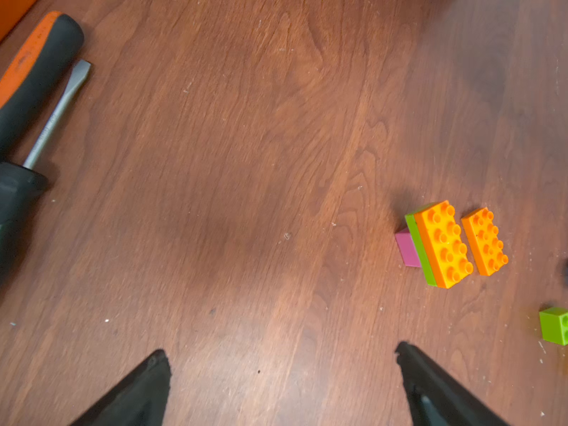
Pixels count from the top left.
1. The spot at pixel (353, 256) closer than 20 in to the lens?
yes
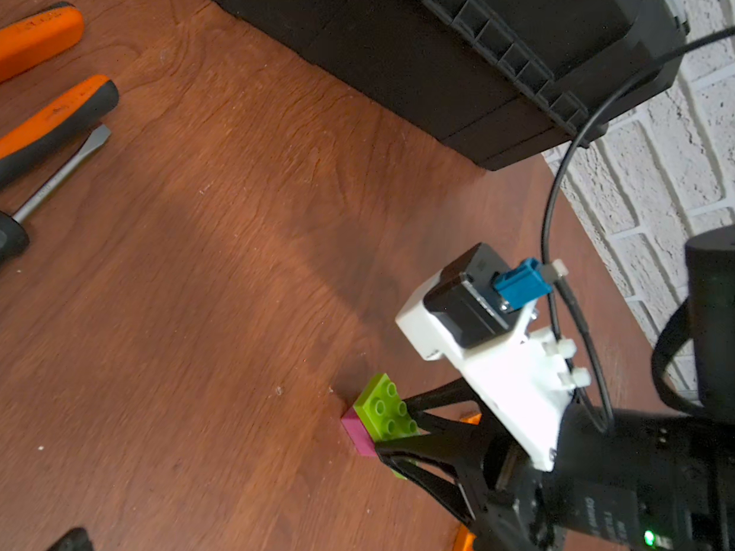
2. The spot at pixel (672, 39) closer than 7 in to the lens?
no
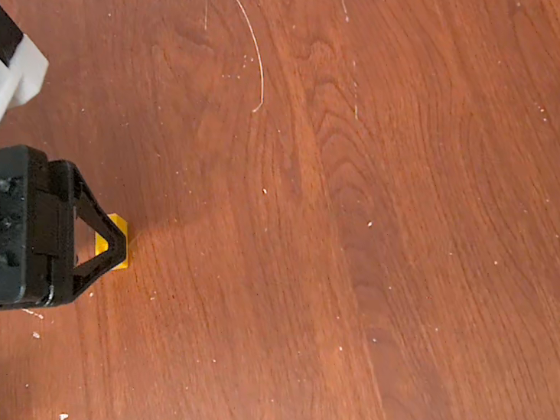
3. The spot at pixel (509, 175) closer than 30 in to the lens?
yes
